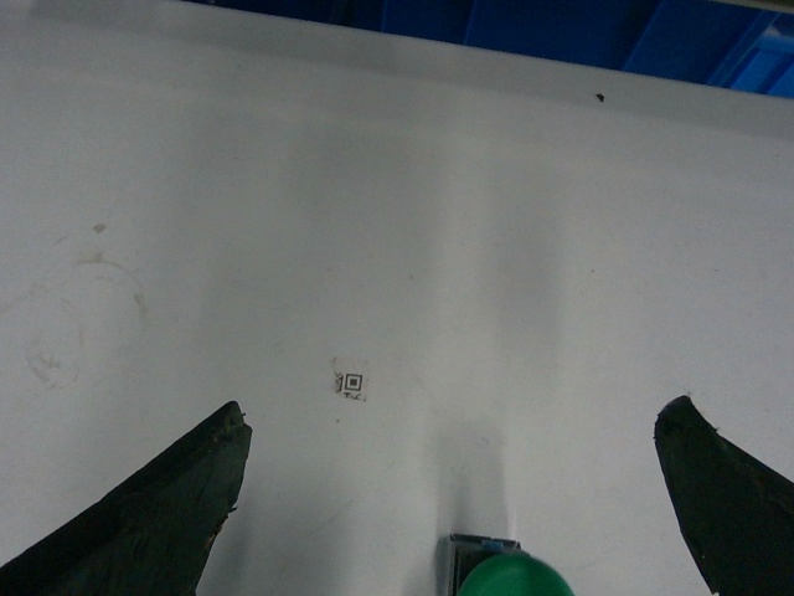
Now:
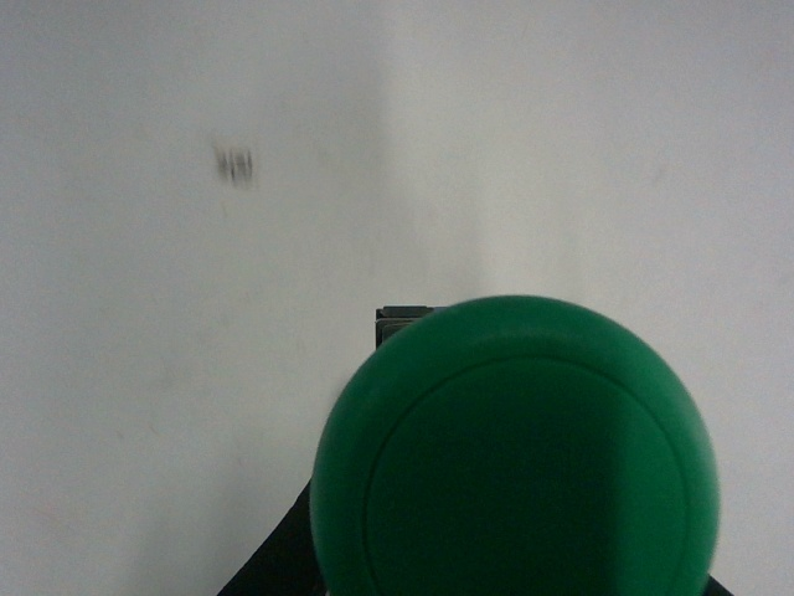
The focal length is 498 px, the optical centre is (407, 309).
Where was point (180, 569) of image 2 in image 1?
out of view
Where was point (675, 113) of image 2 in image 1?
[728, 340]
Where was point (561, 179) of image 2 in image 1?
[620, 401]
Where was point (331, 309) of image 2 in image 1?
[415, 511]
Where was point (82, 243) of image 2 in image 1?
hidden
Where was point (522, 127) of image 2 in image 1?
[589, 349]
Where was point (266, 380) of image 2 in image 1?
[357, 572]
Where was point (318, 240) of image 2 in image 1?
[408, 446]
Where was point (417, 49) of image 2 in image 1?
[502, 270]
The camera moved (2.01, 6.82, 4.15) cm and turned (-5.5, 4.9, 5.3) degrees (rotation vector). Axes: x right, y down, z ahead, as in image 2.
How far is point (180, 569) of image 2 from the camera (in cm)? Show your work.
Match in image 1: out of view, so can't triangulate
Depth ≈ 15.9 cm
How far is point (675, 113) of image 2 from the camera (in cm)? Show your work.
Match in image 1: (728, 340)
Lens distortion: small
With the camera's turn undone = (728, 340) rotated by (5.5, -4.9, -5.3) degrees = (670, 265)
Shift in y = 265 - 113 = 152 px
Pixels from centre = 265 - 309 = -44 px
Depth = (focal length × move down - pixels from centre × move ahead) / shift = (498 × 6.82 - (-44) × 4.15) / 152 = (3396.36 - (-182.6)) / 152 = 3578.96 / 152 = 23.5 cm
